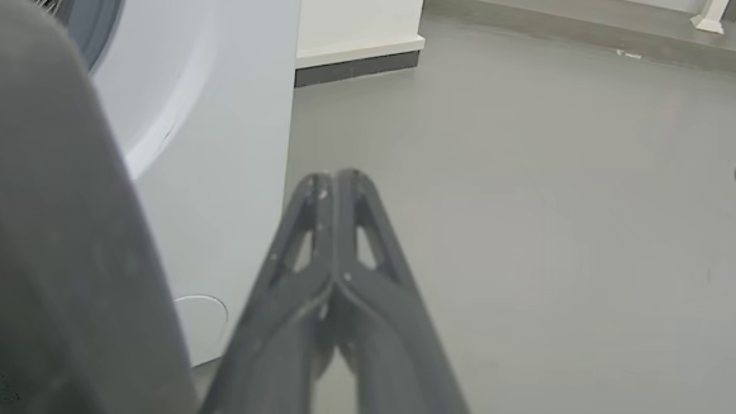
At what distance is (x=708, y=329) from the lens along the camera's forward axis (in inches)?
34.87

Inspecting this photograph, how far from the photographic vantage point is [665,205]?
1121mm

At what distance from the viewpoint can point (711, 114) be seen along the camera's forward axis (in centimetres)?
144.3

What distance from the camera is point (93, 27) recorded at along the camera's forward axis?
419mm

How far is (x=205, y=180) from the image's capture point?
1.755 feet

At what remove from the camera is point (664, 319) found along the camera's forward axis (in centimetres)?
89.0

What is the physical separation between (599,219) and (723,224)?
229 mm

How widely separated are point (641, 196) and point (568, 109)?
312 millimetres

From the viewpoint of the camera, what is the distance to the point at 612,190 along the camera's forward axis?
113.9cm

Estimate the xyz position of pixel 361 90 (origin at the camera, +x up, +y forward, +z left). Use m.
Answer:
(0.248, 1.307, 0.014)

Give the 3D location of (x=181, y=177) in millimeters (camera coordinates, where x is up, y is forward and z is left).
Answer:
(25, 519, 156)

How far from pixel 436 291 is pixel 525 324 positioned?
123 millimetres

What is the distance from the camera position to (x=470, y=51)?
155.6 cm

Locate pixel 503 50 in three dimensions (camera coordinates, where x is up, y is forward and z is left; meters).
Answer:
(0.408, 1.598, -0.351)

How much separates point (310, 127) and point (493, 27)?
79.2cm

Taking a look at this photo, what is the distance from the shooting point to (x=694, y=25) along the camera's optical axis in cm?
187.0
